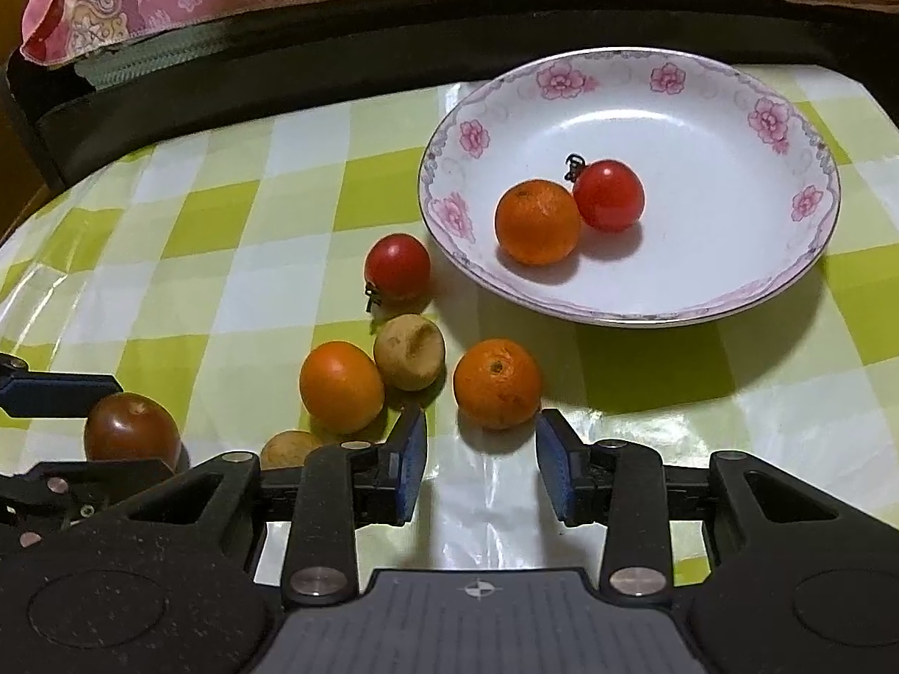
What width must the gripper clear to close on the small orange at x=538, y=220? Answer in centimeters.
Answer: I'd put it at 3.4 cm.
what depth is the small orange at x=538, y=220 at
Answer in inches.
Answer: Approximately 8.2 in.
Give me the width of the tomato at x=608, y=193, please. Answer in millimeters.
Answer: roughly 30 mm
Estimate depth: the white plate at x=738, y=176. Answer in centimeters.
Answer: It's roughly 23.7 cm from the lens.
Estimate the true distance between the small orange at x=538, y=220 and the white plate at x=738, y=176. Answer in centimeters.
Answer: Straight line: 10.8 cm.
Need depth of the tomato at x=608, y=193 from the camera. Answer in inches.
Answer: About 8.4 in.
